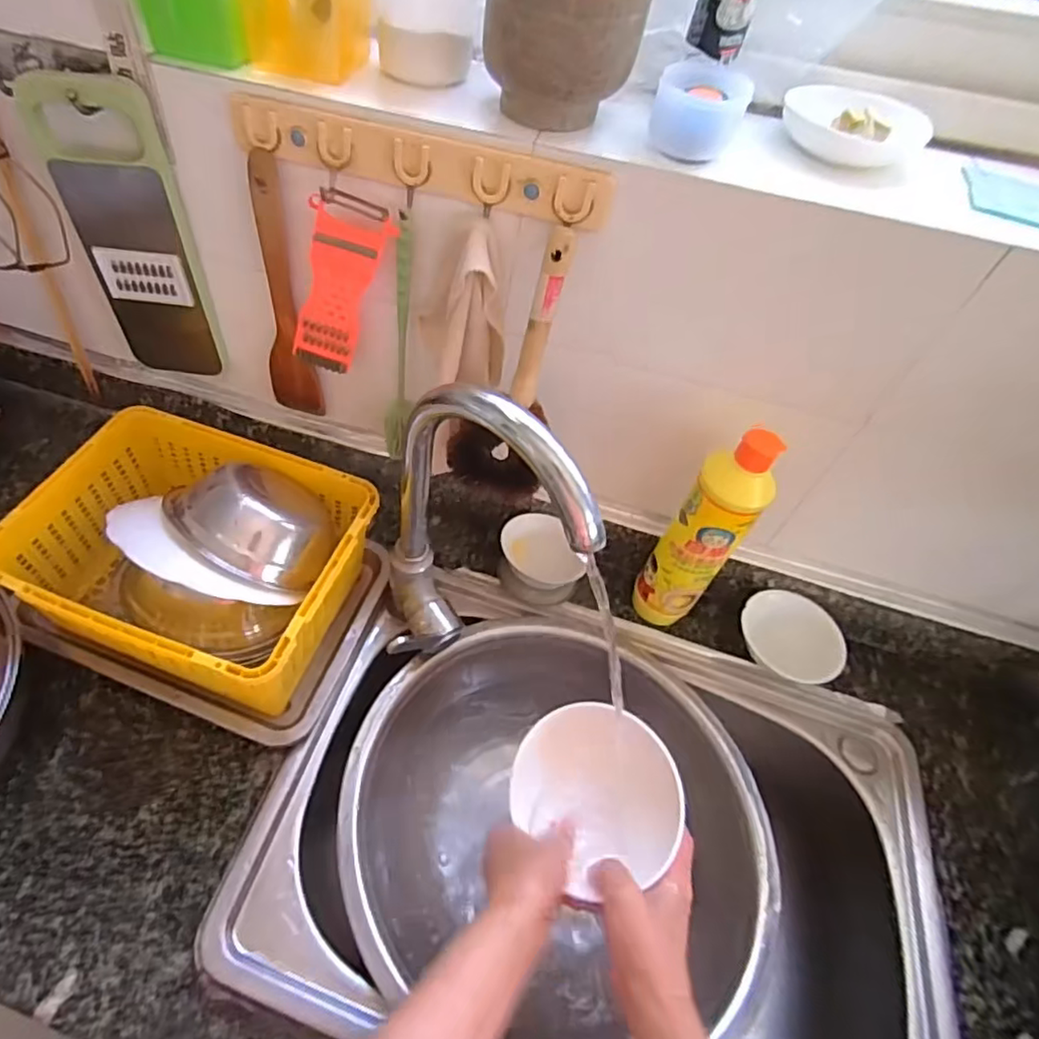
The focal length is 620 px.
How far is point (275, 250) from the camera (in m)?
0.58
